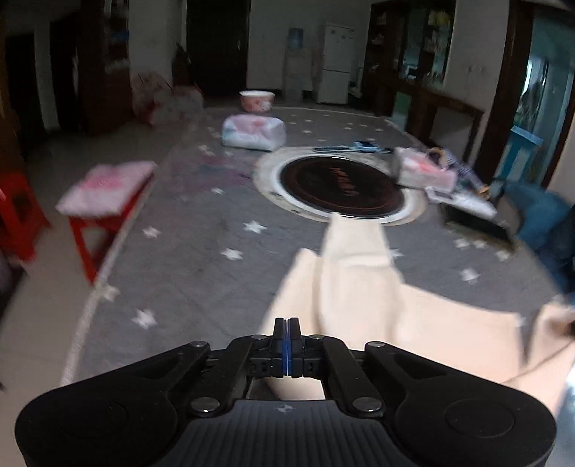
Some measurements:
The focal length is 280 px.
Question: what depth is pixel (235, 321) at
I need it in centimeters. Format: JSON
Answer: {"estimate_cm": 24.6}

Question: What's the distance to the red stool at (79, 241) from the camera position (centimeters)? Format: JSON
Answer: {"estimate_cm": 79.1}

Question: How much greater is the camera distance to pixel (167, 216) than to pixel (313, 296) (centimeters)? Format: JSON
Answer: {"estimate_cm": 10.5}

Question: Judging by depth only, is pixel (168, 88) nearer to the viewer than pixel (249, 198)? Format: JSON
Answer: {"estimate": false}

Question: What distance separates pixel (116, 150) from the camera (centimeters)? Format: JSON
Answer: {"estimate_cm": 239.2}

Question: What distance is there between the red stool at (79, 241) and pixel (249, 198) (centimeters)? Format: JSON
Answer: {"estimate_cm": 78.1}

